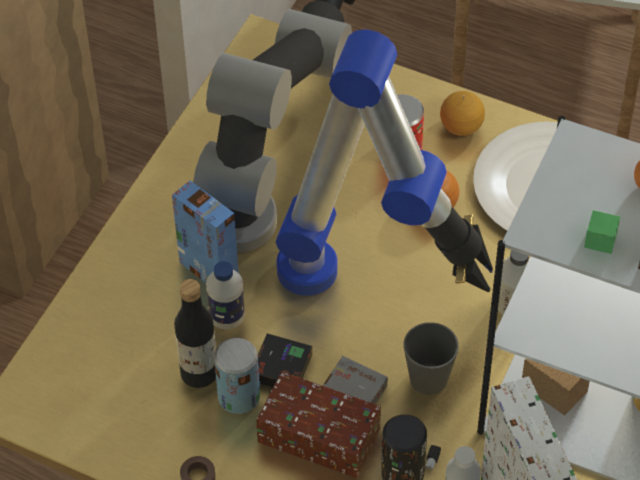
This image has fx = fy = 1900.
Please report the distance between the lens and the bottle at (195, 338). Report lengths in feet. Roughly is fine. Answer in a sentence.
The image puts the bottle at (195, 338) at a depth of 9 feet.
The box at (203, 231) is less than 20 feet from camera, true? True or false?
True.
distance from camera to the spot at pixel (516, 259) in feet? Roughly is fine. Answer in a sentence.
In this image, the depth of the spot at pixel (516, 259) is roughly 10 feet.
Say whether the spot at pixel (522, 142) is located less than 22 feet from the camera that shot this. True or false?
True.
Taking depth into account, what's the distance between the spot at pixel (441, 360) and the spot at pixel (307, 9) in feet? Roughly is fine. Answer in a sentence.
The spot at pixel (441, 360) and the spot at pixel (307, 9) sit about 2 feet from each other.
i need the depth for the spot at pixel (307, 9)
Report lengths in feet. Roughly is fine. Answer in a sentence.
The estimated depth of the spot at pixel (307, 9) from the camera is 11 feet.
